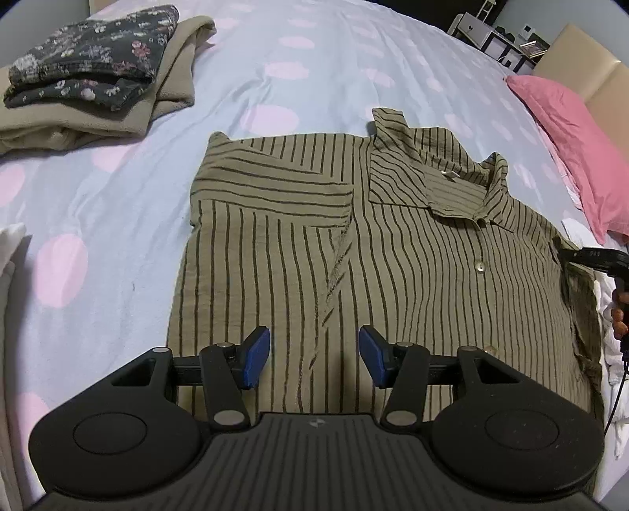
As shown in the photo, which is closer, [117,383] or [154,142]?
[117,383]

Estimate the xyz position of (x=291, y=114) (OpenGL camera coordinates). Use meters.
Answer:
(-0.033, 0.197, -0.356)

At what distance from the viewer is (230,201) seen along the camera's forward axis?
0.788ft

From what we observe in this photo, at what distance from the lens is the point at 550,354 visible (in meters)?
0.274

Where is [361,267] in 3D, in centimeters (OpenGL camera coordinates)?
(4.0, -0.5, -26.2)

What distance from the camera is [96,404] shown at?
2.08 inches

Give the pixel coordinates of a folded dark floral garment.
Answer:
(91, 66)

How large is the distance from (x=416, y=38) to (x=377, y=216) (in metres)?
0.897

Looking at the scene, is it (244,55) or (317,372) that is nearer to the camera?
(317,372)

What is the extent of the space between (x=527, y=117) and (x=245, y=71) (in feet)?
3.066

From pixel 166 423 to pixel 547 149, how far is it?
1.035 meters

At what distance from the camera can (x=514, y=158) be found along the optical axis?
50.9 centimetres

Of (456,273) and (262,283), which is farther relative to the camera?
(456,273)

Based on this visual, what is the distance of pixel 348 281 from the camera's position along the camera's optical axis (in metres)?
0.252

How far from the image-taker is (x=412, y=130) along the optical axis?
1.311 feet

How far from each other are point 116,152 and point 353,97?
35.8 centimetres

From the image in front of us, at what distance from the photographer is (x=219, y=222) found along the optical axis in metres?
0.226

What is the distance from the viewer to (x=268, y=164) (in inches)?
10.54
